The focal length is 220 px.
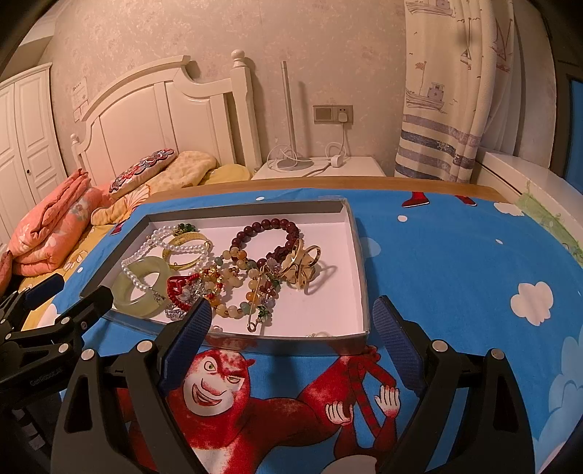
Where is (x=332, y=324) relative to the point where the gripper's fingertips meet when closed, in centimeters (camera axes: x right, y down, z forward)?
(2.9, 2.7, 3.4)

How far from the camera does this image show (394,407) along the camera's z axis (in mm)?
104

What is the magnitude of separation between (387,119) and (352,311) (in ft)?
3.21

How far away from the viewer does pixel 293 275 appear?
0.20 m

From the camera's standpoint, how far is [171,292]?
16.0cm

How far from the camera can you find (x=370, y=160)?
2.994ft

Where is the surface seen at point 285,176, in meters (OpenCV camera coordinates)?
(-0.031, -0.242, 0.819)

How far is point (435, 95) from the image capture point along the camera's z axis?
48.3cm

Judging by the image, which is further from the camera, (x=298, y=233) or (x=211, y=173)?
(x=211, y=173)

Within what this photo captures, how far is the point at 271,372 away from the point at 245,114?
0.99m

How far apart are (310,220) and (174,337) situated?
217 millimetres

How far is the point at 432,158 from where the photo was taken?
0.59m

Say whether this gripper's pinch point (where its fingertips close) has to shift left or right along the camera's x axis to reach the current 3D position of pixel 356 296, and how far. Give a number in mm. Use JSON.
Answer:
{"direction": "right", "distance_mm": 49}

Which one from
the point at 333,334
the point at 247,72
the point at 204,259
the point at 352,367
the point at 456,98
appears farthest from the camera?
the point at 247,72

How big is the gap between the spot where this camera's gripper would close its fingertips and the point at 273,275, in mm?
69

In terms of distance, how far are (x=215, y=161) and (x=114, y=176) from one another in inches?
34.26

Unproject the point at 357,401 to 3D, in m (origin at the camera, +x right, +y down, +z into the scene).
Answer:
(0.041, 0.102, 0.113)

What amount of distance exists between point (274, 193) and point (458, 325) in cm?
29.4

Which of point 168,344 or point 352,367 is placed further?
point 352,367

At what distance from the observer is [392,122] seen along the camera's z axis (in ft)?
2.77

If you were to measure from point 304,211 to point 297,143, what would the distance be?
0.82 metres

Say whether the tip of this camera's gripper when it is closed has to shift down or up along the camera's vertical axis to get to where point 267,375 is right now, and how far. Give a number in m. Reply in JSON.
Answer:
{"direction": "down", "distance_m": 0.056}

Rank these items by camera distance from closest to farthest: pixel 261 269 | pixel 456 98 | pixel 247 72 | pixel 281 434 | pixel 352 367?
pixel 281 434 < pixel 352 367 < pixel 261 269 < pixel 456 98 < pixel 247 72

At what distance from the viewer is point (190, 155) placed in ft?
3.05

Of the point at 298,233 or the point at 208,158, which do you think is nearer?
the point at 298,233

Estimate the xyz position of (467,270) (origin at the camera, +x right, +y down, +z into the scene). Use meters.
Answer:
(0.183, 0.031, 0.183)

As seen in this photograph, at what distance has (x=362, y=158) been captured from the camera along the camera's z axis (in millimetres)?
932
